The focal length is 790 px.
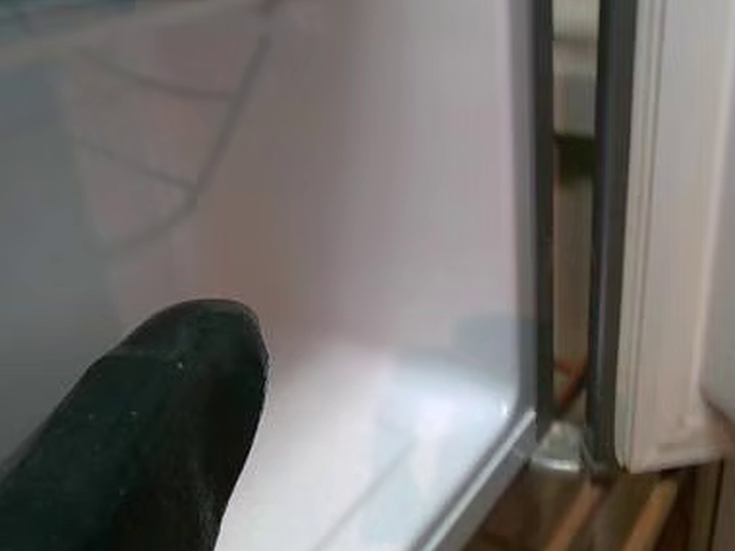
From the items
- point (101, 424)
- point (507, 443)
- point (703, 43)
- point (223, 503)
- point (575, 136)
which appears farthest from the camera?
point (507, 443)

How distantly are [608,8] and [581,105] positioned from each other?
43 millimetres

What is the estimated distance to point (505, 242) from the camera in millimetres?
330

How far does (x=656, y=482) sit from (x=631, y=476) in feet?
0.040

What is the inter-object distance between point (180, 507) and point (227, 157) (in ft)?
1.114

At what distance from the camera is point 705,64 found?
0.251 m

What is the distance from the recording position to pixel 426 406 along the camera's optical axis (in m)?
0.374

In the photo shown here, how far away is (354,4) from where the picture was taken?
0.318 m

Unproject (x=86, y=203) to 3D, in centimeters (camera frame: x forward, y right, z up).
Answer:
(39.5, -13.5, 3.5)

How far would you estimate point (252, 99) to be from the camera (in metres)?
0.374

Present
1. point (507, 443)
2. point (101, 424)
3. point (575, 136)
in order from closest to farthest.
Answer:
1. point (101, 424)
2. point (575, 136)
3. point (507, 443)

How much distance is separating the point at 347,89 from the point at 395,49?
0.033 m

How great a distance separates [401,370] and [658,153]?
17.3 centimetres

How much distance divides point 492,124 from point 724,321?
118mm

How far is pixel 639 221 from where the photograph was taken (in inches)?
11.44

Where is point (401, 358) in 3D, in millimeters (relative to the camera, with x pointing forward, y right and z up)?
(393, 17, -41)

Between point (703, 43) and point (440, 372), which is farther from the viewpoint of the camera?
point (440, 372)

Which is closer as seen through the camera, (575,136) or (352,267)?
(575,136)

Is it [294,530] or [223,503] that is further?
[294,530]

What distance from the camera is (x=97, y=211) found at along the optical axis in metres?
0.400

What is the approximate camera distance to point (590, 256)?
321 millimetres

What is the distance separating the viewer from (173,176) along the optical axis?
1.376ft

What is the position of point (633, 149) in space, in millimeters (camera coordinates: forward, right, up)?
(279, 97, 46)
